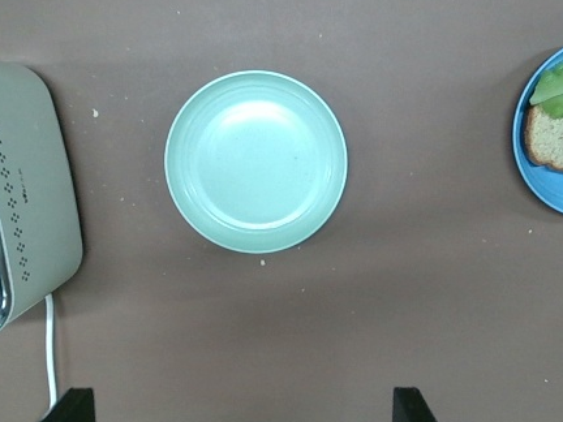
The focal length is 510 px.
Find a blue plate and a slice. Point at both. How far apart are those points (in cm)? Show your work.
Blue plate: at (254, 159), depth ≈ 56.2 cm
Slice: at (558, 146), depth ≈ 54.4 cm
Offset across the image ≈ 33.0 cm
Depth offset = 56.2 - 54.4 = 1.8 cm
Straight-line distance = sqrt(offset across the image^2 + depth offset^2) = sqrt(33.0^2 + 1.8^2) = 33.0 cm
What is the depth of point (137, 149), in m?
0.568
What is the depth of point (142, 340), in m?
0.608
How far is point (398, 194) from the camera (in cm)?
57.5
